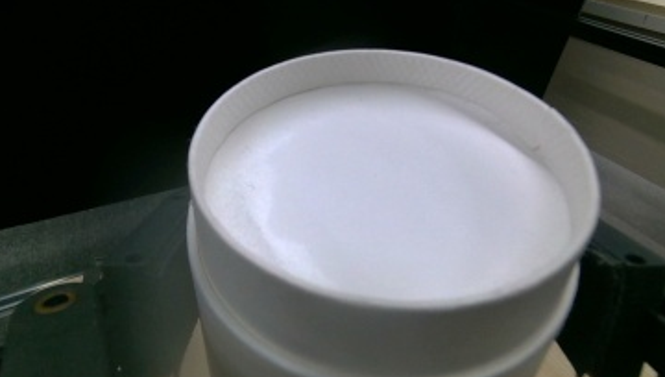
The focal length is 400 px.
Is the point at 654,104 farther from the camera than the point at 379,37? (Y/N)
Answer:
Y.
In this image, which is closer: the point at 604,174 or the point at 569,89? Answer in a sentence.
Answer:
Measured from the camera, the closer of the point at 604,174 and the point at 569,89 is the point at 569,89.
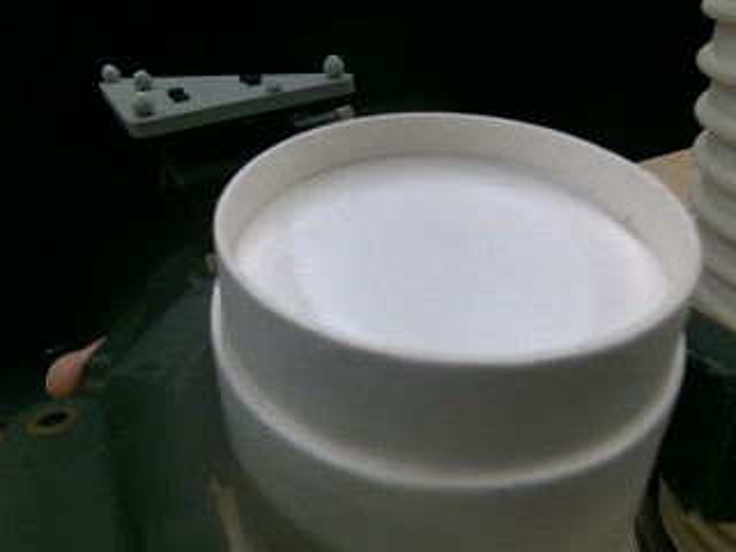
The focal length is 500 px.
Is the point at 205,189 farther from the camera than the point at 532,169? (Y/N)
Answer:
Y.
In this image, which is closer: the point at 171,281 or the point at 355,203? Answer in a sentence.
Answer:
Measured from the camera, the closer of the point at 171,281 and the point at 355,203 is the point at 355,203.
